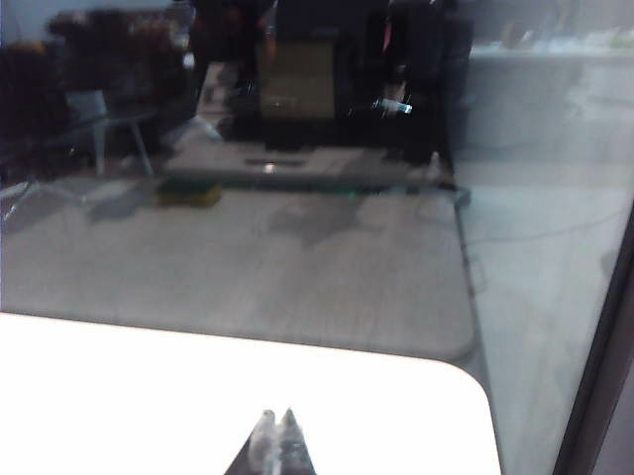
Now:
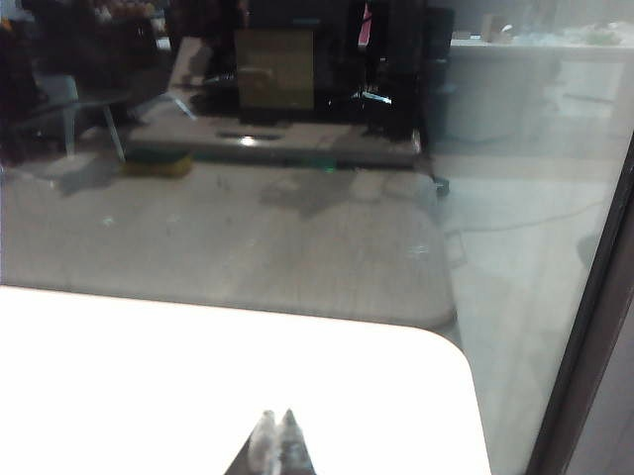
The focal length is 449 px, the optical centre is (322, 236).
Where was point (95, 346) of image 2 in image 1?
[133, 375]
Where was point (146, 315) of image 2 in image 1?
[178, 341]
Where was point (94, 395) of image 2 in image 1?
[134, 423]
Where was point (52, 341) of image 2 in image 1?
[93, 370]
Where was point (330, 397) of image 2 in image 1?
[355, 423]
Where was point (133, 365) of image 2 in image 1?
[168, 393]
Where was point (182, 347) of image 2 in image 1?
[214, 374]
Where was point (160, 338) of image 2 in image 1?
[193, 365]
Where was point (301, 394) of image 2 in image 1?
[328, 420]
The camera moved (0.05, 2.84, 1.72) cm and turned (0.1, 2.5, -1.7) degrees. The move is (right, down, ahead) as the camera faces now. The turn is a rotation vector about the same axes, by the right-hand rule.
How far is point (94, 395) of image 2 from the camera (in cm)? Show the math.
Match in image 1: (134, 423)
Lens distortion: small
Corrected for the turn = (134, 423) rotated by (-0.1, -2.5, 1.7) degrees = (105, 422)
Shift in y = 422 − 395 = 27 px
Pixels from centre = 422 − 236 = 186 px
Depth = (focal length × move down − pixels from centre × move ahead) ÷ shift = (449 × 2.84 − 186 × 1.72) ÷ 27 = (1275.16 − 319.92) ÷ 27 = 955.24 ÷ 27 = 35.4 cm
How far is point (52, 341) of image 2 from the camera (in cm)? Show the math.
Match in image 1: (93, 370)
Lens distortion: small
Corrected for the turn = (93, 370) rotated by (-0.1, -2.5, 1.7) degrees = (64, 367)
Shift in y = 367 − 341 = 26 px
Pixels from centre = 367 − 236 = 131 px
Depth = (focal length × move down − pixels from centre × move ahead) ÷ shift = (449 × 2.84 − 131 × 1.72) ÷ 26 = (1275.16 − 225.32) ÷ 26 = 1049.84 ÷ 26 = 40.4 cm
